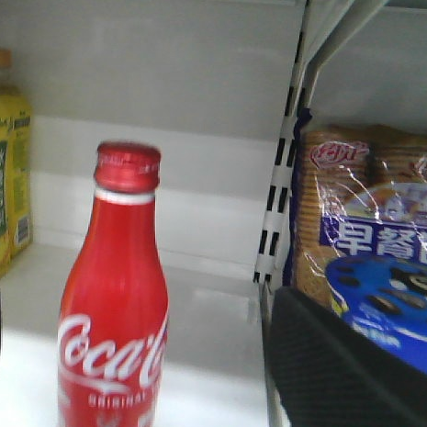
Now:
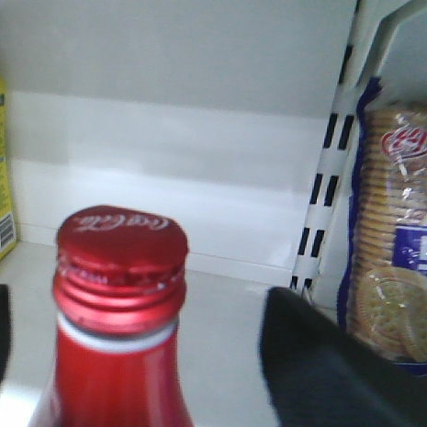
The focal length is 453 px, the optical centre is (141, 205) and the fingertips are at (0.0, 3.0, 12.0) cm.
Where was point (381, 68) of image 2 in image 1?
[310, 102]
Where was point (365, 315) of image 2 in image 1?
[302, 286]
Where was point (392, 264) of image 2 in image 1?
[319, 244]
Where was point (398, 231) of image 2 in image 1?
[322, 219]
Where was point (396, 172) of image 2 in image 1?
[321, 176]
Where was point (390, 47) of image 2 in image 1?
[314, 87]
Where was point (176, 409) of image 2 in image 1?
[152, 246]
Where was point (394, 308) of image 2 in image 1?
[321, 278]
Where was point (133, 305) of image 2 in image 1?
[133, 175]
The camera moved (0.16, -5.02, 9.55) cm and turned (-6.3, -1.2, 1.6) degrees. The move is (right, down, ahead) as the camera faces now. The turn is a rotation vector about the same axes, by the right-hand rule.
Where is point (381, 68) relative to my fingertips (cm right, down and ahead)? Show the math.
In image 1: (310, 102)
Lens distortion: small
Without the rotation = (310, 102) rotated by (6.3, 1.2, -1.6) degrees = (323, 42)
Disparity in x = 323 − 381 = -58 px
Pixels from centre = 323 − 141 = 182 px
Depth = (focal length × move right − pixels from centre × move ahead) ÷ disparity = (453 × 0.16 − 182 × 9.55) ÷ (-58) = (72.48 − 1738.1) ÷ (-58) = -1665.62 ÷ (-58) = 28.7 cm
Right of the camera ≈ 15.0 cm
Down from the camera ≈ -8.6 cm
From the fingertips = (right, down, depth) − fingertips = (15.0, -8.6, 28.7) − (0.0, 3.0, 12.0) = (15.0, -11.6, 16.7) cm
Between the fingers? no
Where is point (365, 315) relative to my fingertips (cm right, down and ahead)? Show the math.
In image 1: (302, 286)
Lens distortion: small
Without the rotation = (302, 286) rotated by (6.3, 1.2, -1.6) degrees = (312, 231)
Disparity in y = 231 − 315 = -84 px
Pixels from centre = 231 − 205 = 26 px
Depth = (focal length × move down − pixels from centre × move ahead) ÷ disparity = (453 × (-5.02) − 26 × 9.55) ÷ (-84) = (-2274.06 − 248.3) ÷ (-84) = -2522.36 ÷ (-84) = 30.0 cm
Right of the camera ≈ 14.6 cm
Down from the camera ≈ 7.2 cm
From the fingertips = (right, down, depth) − fingertips = (14.6, 7.2, 30.0) − (0.0, 3.0, 12.0) = (14.6, 4.2, 18.0) cm
Between the fingers? no
